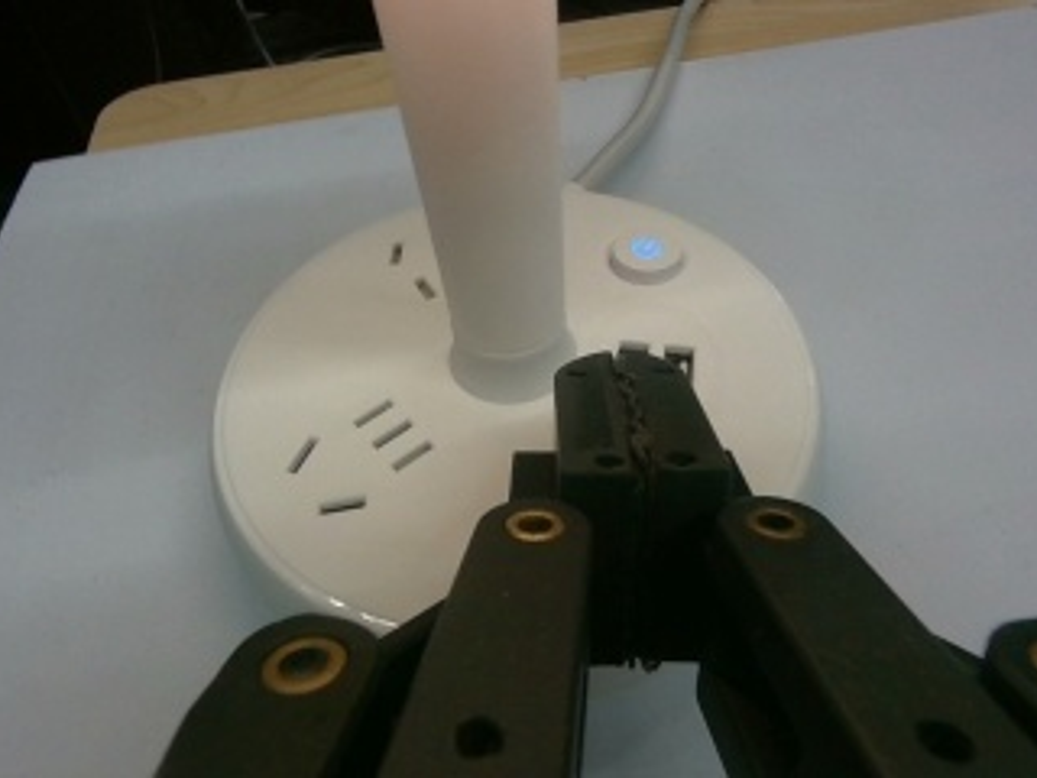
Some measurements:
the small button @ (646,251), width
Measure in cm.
about 1.5 centimeters

